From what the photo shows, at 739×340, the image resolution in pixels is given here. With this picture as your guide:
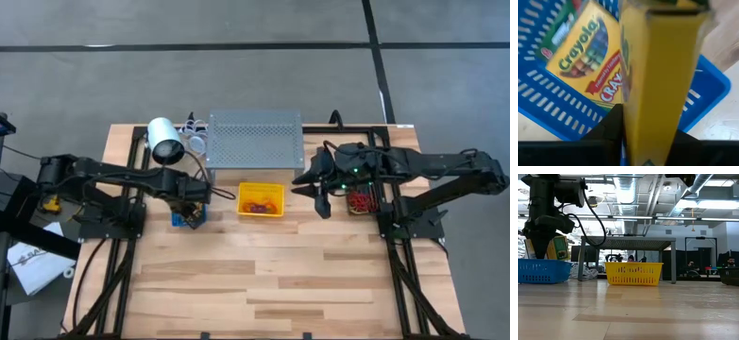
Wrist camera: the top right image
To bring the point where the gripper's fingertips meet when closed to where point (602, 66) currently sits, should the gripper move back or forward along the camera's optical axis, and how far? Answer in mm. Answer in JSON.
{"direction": "forward", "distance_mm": 21}

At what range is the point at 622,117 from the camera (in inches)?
3.22

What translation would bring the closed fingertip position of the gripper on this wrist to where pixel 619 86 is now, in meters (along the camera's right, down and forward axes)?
(-0.009, -0.017, 0.026)

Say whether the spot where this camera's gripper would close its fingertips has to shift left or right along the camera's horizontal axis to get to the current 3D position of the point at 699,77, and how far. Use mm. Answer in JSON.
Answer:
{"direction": "right", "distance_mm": 51}

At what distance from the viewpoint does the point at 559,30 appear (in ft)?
0.421

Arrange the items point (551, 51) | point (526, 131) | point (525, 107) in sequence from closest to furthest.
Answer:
1. point (525, 107)
2. point (551, 51)
3. point (526, 131)

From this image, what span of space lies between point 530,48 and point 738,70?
209 mm

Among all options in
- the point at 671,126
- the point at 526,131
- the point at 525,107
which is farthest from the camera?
the point at 526,131

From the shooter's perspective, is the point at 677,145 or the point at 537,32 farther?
the point at 537,32

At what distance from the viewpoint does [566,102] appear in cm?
13.6

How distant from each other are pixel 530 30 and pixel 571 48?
34mm

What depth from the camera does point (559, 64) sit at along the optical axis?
5.04 inches

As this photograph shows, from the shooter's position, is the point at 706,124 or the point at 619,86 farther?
the point at 706,124

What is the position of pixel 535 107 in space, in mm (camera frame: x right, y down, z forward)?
(-76, 20, 115)

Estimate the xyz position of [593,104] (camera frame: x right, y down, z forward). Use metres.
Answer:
(-0.035, 0.021, 0.145)

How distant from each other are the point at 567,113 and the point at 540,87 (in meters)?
0.034

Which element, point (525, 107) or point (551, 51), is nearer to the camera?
point (525, 107)

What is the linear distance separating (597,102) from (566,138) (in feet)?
0.138

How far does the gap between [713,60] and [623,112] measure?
0.127 m

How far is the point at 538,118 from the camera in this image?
0.363 feet

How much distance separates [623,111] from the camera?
0.084 m

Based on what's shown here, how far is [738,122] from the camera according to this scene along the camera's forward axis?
0.612ft

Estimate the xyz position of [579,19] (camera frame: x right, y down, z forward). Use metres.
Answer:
(-0.040, -0.051, 0.117)

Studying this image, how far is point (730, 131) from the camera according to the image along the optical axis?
190 millimetres

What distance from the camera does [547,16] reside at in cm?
11.8

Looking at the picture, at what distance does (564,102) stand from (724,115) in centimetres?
18.0

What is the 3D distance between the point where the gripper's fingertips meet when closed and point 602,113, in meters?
0.046
